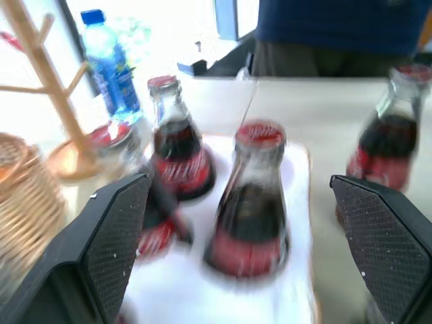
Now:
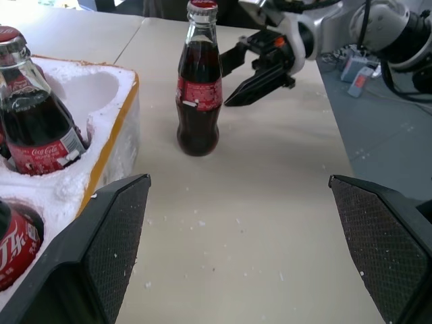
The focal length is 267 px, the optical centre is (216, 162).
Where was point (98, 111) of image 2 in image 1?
hidden
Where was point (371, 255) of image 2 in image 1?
on the gripper
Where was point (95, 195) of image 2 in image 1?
on the gripper
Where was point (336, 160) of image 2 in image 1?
out of view
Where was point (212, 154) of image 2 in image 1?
hidden
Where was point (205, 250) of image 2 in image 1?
out of view
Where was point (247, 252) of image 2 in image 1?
out of view
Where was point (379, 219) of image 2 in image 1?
on the gripper
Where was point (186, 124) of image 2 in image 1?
hidden
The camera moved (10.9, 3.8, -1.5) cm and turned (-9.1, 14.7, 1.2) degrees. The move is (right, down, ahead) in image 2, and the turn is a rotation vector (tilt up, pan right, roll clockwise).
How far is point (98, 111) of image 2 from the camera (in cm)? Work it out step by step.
Match in image 1: hidden, so can't triangulate
Depth by eye ≈ 24.9 cm
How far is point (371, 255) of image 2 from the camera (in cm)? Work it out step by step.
Match in image 1: it moves with the camera, so can't triangulate
Depth by eye ≈ 7.7 cm
